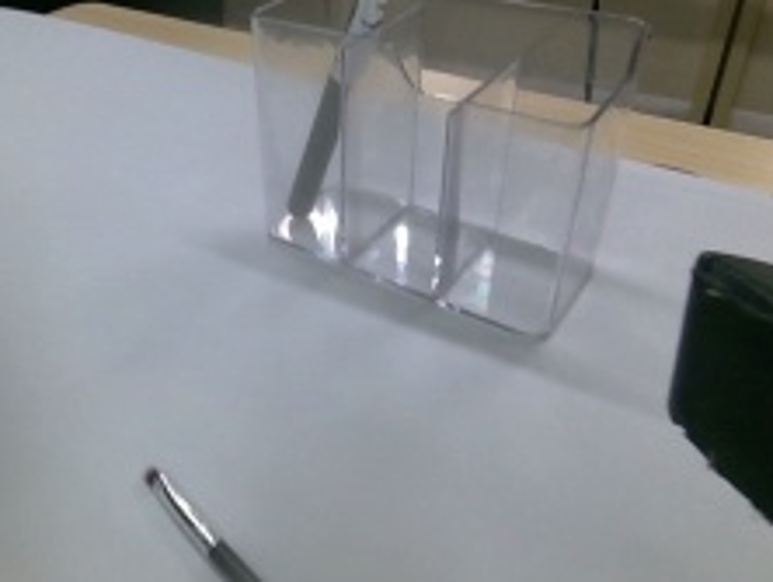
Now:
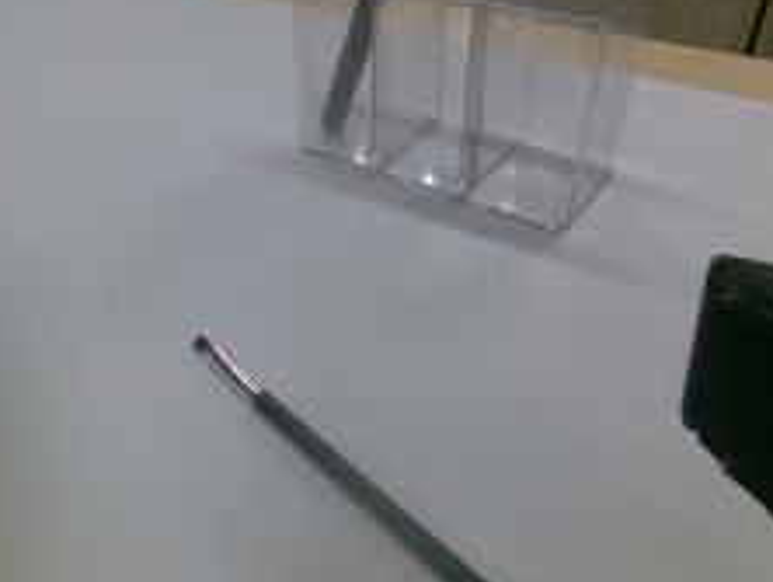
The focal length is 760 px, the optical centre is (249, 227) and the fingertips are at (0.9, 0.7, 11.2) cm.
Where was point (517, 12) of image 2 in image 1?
[494, 108]
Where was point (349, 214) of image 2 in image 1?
[315, 314]
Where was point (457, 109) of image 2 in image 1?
[432, 198]
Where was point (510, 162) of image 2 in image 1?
[486, 253]
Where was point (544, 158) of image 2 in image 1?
[523, 251]
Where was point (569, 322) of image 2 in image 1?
[553, 450]
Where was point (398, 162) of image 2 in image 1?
[368, 255]
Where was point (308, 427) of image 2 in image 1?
out of view
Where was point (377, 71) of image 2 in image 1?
[346, 159]
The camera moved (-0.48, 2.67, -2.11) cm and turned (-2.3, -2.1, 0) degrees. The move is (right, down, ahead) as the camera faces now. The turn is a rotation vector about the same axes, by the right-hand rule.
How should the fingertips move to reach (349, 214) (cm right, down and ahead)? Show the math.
Match in image 1: (315, 314)
Lens distortion: small
With the camera's turn undone = (315, 314) rotated by (2.3, 2.1, 0) degrees = (343, 283)
Shift in y = 283 - 214 = 69 px
Pixels from centre = 283 - 227 = 56 px
Depth = (focal length * move down - pixels from centre * move ahead) / shift = (760 * 2.67 - 56 * (-2.11)) / 69 = (2029.2 - (-118.16)) / 69 = 2147.36 / 69 = 31.1 cm
Right of the camera = (x - centre x) * depth / focal length = (349 - 249) * 31.1 / 760 = 4.1 cm
Down from the camera = (y - centre y) * depth / focal length = (214 - 227) * 31.1 / 760 = -0.5 cm
From the fingertips = (right, down, depth) - fingertips = (4.1, -0.5, 31.1) - (0.9, 0.7, 11.2) = (3.2, -1.2, 19.9) cm
Between the fingers? no
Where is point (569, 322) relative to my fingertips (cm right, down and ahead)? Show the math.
Match in image 1: (553, 450)
Lens distortion: small
With the camera's turn undone = (553, 450) rotated by (2.3, 2.1, 0) degrees = (582, 420)
Shift in y = 420 - 322 = 98 px
Pixels from centre = 420 - 227 = 193 px
Depth = (focal length * move down - pixels from centre * move ahead) / shift = (760 * 2.67 - 193 * (-2.11)) / 98 = (2029.2 - (-407.23)) / 98 = 2436.43 / 98 = 24.9 cm
Right of the camera = (x - centre x) * depth / focal length = (569 - 249) * 24.9 / 760 = 10.5 cm
Down from the camera = (y - centre y) * depth / focal length = (322 - 227) * 24.9 / 760 = 3.1 cm
From the fingertips = (right, down, depth) - fingertips = (10.5, 3.1, 24.9) - (0.9, 0.7, 11.2) = (9.6, 2.4, 13.7) cm
Between the fingers? no
